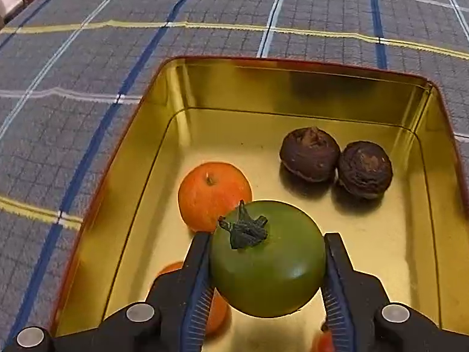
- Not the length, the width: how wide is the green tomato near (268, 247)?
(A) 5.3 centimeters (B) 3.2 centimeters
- (B) 3.2 centimeters
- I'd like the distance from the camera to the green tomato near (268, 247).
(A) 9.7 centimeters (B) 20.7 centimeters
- (A) 9.7 centimeters
